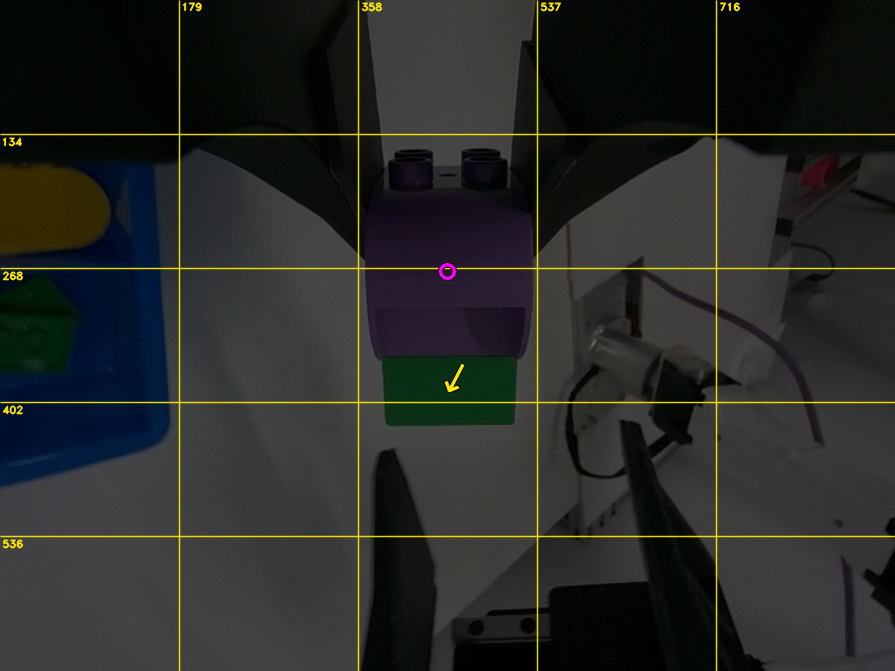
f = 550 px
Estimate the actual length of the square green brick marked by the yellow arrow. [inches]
1.2
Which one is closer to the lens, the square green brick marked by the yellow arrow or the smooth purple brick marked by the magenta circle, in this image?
smooth purple brick
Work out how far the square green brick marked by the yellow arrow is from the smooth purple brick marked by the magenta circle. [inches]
1.5
